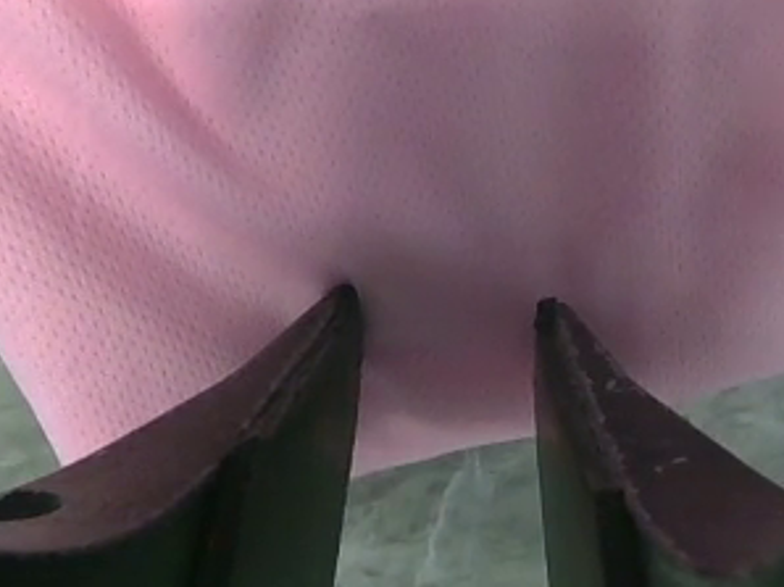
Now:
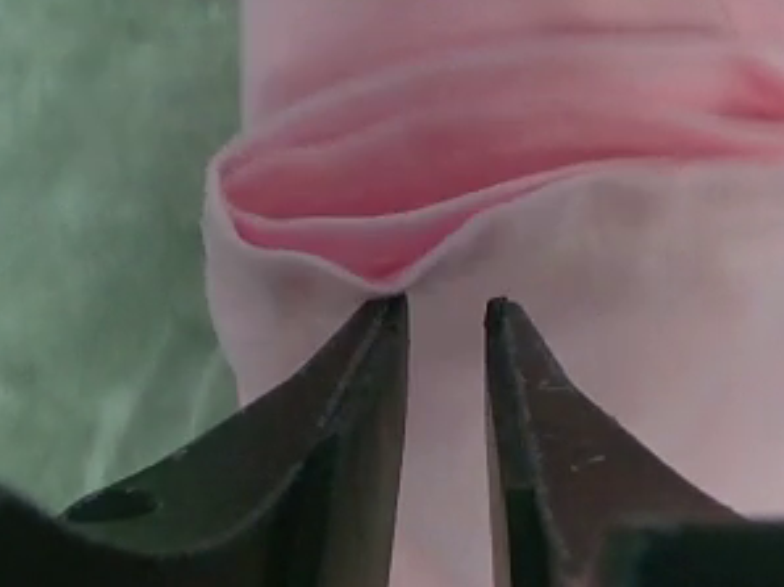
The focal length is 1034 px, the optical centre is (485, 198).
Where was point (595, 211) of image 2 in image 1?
out of view
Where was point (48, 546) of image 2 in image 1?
on the gripper
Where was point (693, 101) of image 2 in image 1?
out of view
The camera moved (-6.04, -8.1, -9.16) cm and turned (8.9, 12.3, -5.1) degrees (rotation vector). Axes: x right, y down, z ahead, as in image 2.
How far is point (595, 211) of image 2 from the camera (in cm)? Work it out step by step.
Same point in image 1: out of view, so can't triangulate
Depth ≈ 18.2 cm
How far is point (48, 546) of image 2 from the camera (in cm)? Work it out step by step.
Same point in image 1: it moves with the camera, so can't triangulate
Depth ≈ 3.8 cm
